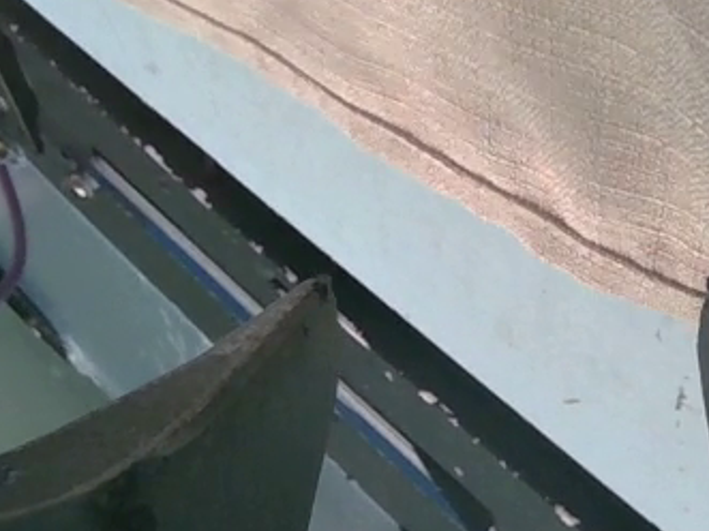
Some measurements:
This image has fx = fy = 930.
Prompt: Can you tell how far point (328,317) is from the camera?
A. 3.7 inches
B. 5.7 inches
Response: B.

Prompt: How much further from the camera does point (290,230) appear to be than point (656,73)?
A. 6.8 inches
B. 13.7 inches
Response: A.

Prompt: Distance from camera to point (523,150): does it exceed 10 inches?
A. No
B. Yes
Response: A.

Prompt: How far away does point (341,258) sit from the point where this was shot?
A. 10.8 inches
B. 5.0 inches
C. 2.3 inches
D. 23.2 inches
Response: A.

